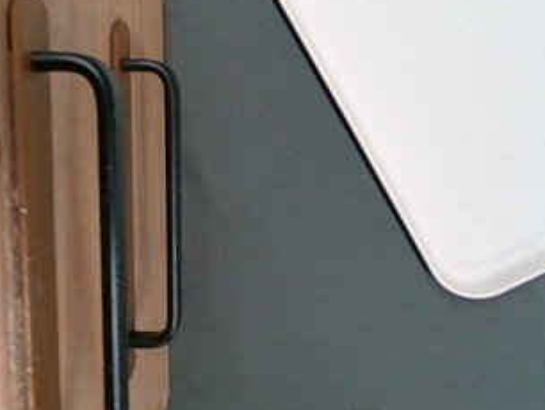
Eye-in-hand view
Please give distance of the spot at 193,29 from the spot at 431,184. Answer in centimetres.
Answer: About 20.4 cm.
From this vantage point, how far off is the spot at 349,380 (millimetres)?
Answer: About 535 mm.
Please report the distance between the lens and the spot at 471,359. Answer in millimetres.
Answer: About 527 mm.
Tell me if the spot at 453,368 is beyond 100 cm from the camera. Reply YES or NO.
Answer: NO.
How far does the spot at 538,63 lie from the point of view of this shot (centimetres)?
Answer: About 48.9 cm.
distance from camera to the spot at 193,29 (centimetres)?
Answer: About 49.6 cm.
